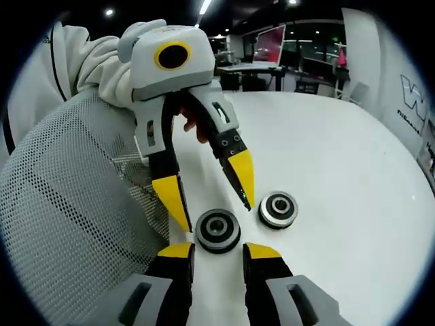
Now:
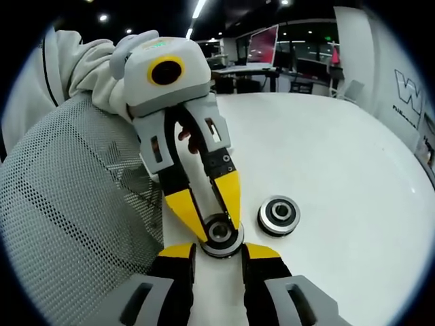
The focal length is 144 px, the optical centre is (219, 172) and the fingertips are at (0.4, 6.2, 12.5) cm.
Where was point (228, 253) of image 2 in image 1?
[226, 246]
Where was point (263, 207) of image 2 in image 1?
[264, 200]
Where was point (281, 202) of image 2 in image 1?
[280, 197]
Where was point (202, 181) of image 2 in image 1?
[203, 176]
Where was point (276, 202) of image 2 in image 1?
[276, 196]
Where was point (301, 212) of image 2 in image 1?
[299, 208]
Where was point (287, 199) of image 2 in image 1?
[286, 194]
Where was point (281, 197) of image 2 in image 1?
[280, 193]
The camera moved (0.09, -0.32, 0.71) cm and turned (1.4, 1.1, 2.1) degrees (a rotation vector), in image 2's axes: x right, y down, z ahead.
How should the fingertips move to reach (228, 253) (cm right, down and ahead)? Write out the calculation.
Same point in image 1: (226, 246)
Lens distortion: too large to triangulate
Depth ≈ 10.7 cm
Right of the camera ≈ 0.8 cm
Down from the camera ≈ 6.8 cm
From the fingertips = (right, down, depth) − fingertips = (0.8, 6.8, 10.7) − (0.4, 6.2, 12.5) = (0.4, 0.6, -1.8) cm
Between the fingers? yes
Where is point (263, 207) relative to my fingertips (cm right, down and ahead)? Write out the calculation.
Same point in image 1: (264, 200)
Lens distortion: small
Corrected for the turn = (264, 200) rotated by (-1.4, -1.1, -2.1) degrees = (262, 202)
Parallax in y = 202 − 207 = -5 px, too small to triangulate
Depth ≈ 13.3 cm
Right of the camera ≈ 4.3 cm
Down from the camera ≈ 3.4 cm
From the fingertips = (right, down, depth) − fingertips = (4.3, 3.4, 13.3) − (0.4, 6.2, 12.5) = (3.9, -2.8, 0.8) cm
Between the fingers? no
